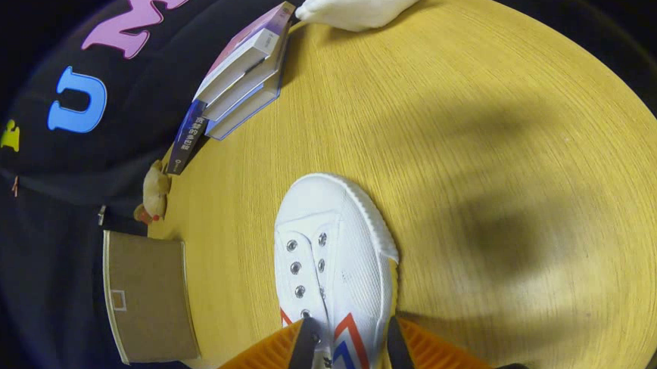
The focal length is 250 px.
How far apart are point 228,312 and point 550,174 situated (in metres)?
0.39

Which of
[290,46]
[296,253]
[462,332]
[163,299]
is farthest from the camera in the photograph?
[290,46]

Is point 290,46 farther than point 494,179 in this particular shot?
Yes

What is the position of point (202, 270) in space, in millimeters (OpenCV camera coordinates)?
(-219, 155, 359)

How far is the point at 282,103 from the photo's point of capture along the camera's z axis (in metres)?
0.33

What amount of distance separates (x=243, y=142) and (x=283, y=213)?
0.23 metres

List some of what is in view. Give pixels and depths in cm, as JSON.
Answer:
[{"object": "bench", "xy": [505, 131], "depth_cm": 13.7}, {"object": "white shoe", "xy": [331, 274], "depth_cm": 14.2}]

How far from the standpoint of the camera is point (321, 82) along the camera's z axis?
0.29 metres

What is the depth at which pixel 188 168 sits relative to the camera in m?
0.54

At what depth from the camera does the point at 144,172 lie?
962mm

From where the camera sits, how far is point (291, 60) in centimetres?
38.0

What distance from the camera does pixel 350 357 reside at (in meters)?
0.11

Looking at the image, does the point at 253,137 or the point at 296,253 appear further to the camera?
the point at 253,137

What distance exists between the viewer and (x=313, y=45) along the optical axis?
35.3cm

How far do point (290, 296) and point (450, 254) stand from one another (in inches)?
4.55

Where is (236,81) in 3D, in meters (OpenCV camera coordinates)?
(-0.134, -0.176, 0.316)

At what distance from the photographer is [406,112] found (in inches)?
7.74

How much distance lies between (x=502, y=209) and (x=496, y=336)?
3.68 inches
